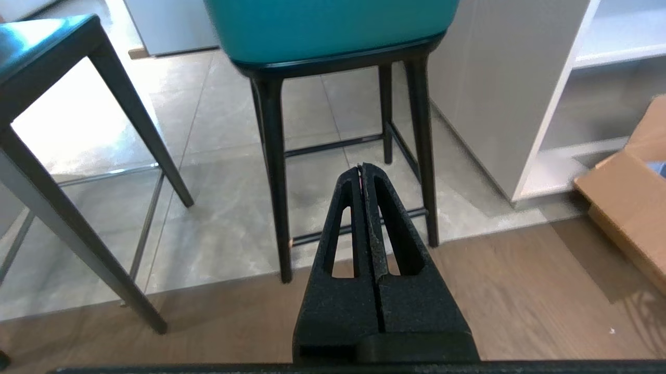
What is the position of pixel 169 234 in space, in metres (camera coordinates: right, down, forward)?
(-0.484, 0.139, 0.990)

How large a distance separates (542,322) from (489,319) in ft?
0.362

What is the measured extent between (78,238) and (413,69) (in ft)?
2.092

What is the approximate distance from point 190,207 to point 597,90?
4.468 ft

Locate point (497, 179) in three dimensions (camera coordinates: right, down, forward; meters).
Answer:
(0.438, -0.022, 0.892)

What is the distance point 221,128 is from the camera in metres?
1.406

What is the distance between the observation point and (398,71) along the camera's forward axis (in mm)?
1648

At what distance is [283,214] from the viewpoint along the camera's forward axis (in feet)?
2.344

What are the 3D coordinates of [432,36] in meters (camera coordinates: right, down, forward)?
(0.153, -0.234, 0.517)

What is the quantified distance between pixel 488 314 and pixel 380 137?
57.8 centimetres

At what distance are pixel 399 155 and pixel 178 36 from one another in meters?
1.636

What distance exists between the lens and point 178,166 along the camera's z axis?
1231mm

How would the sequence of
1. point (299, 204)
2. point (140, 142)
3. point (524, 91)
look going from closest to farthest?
point (524, 91) → point (299, 204) → point (140, 142)

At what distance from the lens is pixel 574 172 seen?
0.871 metres

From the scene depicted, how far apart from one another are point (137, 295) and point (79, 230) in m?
0.203

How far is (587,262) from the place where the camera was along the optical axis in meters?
0.813

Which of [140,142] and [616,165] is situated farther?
[140,142]

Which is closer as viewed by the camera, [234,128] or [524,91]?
[524,91]

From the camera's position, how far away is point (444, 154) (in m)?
1.161

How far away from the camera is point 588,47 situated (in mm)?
636

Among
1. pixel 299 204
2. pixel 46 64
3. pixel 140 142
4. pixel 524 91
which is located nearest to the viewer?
pixel 46 64

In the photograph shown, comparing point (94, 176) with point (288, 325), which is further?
point (94, 176)

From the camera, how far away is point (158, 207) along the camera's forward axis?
107.8 centimetres
